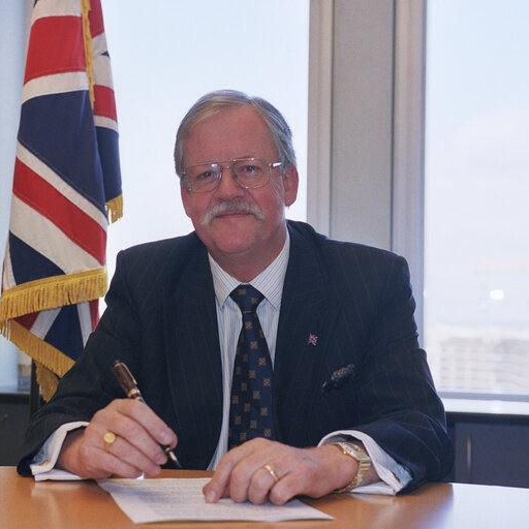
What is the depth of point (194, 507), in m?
1.200
